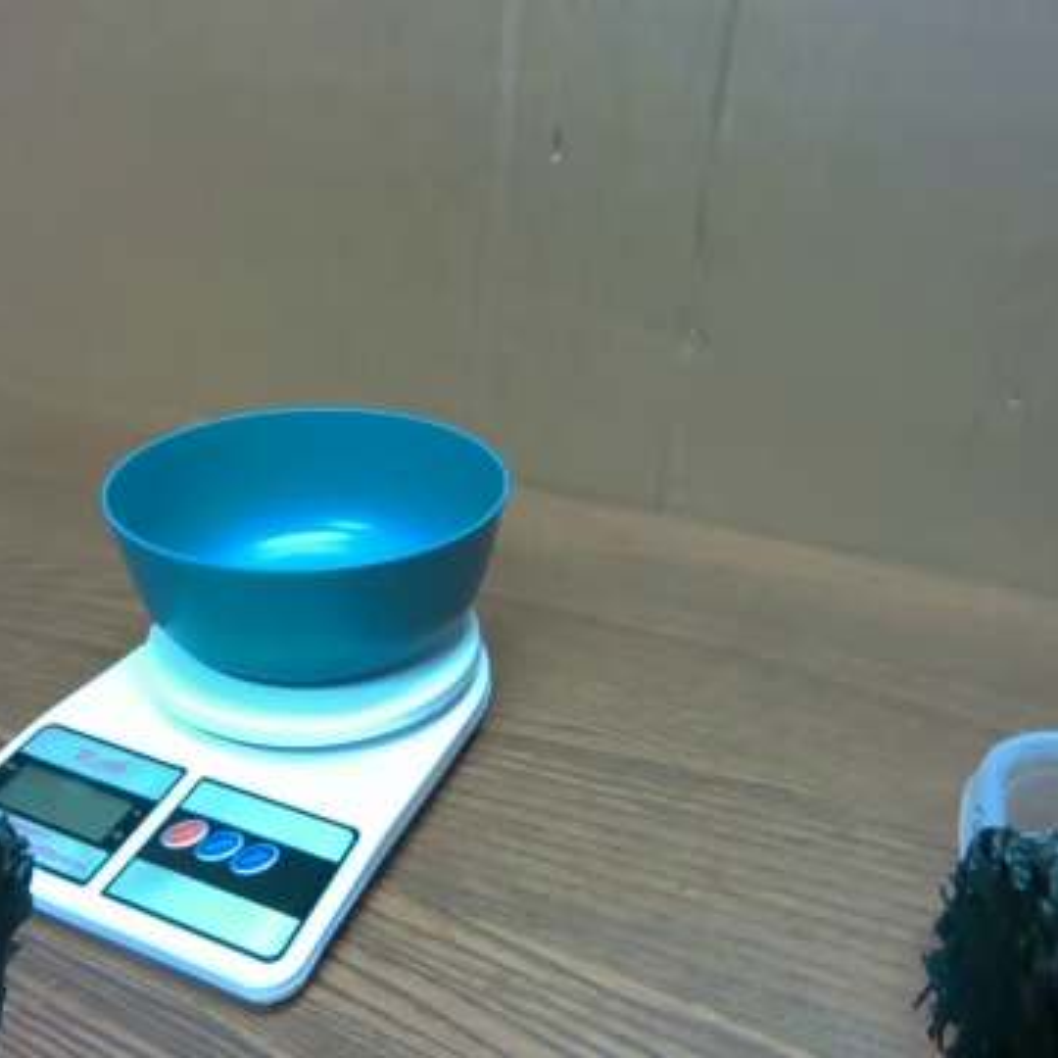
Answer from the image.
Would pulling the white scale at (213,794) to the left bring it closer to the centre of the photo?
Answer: no
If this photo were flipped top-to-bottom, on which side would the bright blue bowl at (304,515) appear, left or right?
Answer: left
